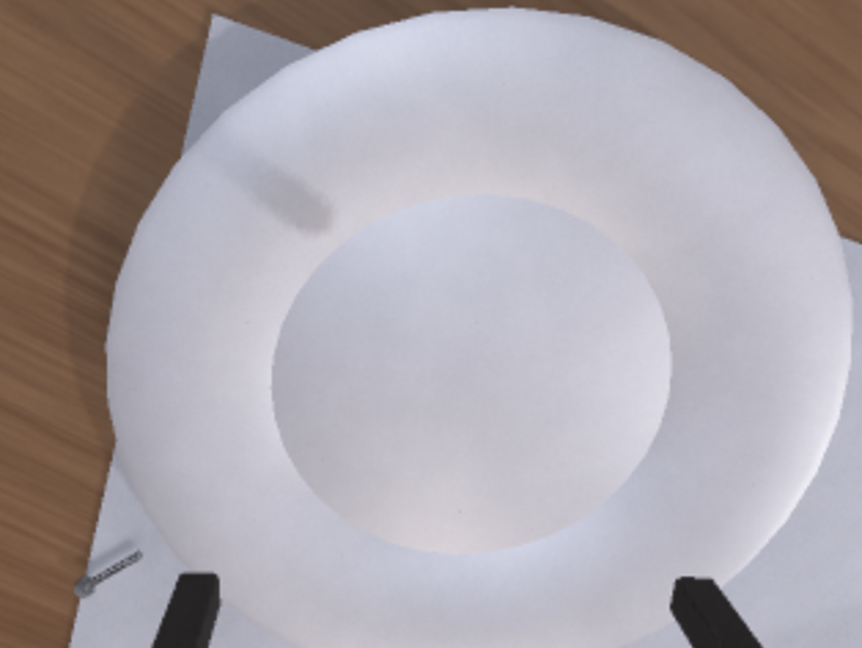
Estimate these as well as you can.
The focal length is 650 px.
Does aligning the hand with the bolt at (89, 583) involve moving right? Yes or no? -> No.
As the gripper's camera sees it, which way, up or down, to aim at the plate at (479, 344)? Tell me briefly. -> Looks like up.
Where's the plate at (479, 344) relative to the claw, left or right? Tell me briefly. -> My answer: right.
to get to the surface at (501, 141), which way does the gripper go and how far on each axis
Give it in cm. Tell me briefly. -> 2.0 cm right, 8.0 cm up and 7.4 cm forward to get there.
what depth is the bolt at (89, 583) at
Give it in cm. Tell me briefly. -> 22.7 cm or so.
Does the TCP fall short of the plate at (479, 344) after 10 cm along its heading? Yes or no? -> No.
